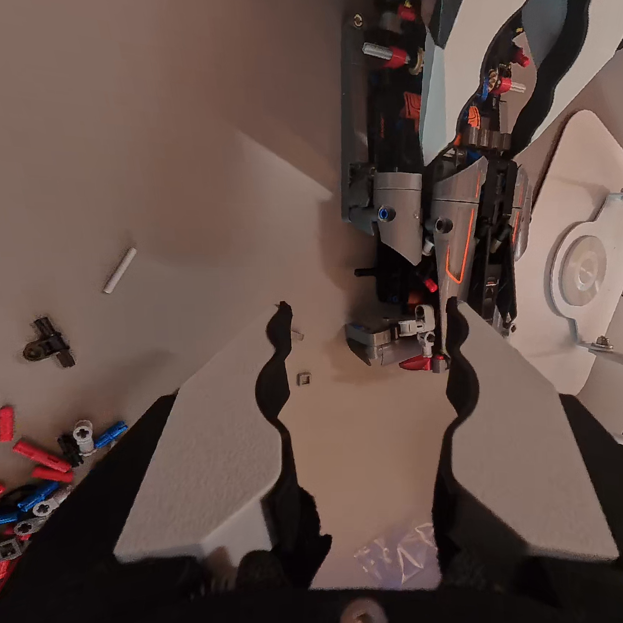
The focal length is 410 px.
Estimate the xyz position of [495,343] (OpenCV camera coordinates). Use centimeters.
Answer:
(5.0, 0.9, 10.3)

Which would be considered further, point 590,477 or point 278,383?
point 278,383

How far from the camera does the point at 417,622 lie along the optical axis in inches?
1.78

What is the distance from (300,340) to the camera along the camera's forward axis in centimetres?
24.9

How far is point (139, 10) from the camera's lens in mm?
197

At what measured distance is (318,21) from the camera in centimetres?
22.6

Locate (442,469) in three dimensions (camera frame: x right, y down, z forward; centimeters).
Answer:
(2.6, 3.1, 7.4)

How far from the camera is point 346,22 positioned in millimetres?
230

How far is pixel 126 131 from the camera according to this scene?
0.660 feet

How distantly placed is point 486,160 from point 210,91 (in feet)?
0.450

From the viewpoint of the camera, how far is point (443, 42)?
157 millimetres

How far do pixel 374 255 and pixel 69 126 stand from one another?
161 millimetres

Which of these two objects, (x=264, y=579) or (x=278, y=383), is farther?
(x=278, y=383)

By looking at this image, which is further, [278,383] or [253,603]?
[278,383]

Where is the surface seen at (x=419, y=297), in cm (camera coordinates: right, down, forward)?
(6.3, -0.7, 22.8)

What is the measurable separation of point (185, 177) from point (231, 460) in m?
0.170

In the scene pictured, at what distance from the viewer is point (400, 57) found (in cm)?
22.1

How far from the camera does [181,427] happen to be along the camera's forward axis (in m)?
0.085

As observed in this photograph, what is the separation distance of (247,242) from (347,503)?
0.635 ft

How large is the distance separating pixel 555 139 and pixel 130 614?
1.242 feet

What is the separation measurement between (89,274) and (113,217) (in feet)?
0.091
